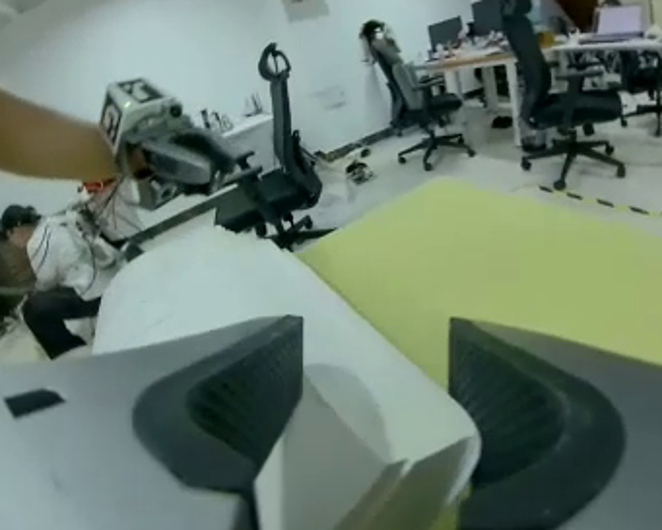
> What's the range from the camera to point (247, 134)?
approx. 208.3 cm
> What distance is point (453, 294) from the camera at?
approx. 23.1 cm
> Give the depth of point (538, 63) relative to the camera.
approx. 110.7 cm
